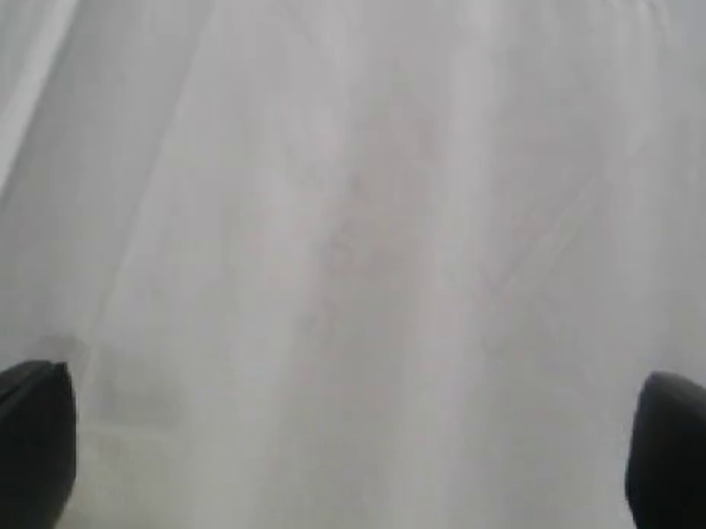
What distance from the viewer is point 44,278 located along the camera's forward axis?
0.578 metres

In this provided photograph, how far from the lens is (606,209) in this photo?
0.736 metres

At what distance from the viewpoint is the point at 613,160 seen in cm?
74.6

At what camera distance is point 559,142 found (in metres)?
0.735

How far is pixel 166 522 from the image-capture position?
2.024 ft

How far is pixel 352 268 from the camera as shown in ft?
2.165

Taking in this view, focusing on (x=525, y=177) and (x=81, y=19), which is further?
(x=525, y=177)

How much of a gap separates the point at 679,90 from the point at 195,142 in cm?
49.4

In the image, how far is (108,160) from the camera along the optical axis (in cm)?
60.4

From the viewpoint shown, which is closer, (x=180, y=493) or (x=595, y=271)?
(x=180, y=493)

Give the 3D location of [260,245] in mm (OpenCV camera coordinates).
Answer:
(-78, -16, 632)

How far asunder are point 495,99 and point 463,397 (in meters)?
0.287

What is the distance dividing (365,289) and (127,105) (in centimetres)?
25.2

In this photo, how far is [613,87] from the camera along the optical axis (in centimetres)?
75.5

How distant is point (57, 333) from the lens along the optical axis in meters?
0.577

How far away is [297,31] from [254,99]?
0.252 ft

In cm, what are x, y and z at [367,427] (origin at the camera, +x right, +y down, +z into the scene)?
(1.3, 14.3, 65.7)

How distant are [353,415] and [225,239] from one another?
0.619 feet

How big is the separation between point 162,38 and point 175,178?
0.119 meters

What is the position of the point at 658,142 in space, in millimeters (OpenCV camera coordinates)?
(309, -124, 757)

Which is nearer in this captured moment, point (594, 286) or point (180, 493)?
point (180, 493)
